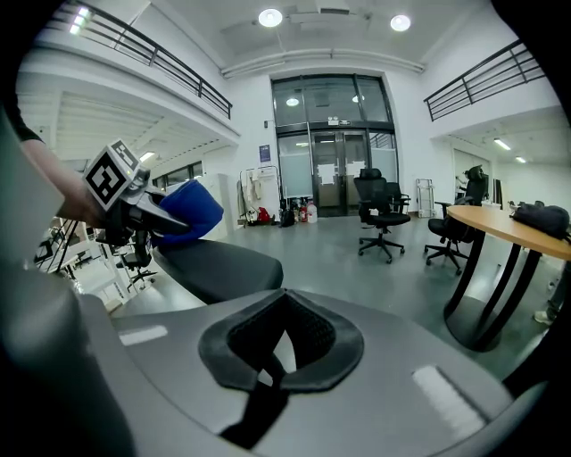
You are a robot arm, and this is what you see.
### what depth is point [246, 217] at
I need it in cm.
348.1 cm

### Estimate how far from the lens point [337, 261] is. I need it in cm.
151.1 cm

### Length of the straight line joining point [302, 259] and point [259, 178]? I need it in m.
2.408 m

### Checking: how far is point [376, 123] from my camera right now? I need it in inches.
108.8 in

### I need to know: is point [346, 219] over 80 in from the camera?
yes

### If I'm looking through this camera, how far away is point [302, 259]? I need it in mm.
1675 mm

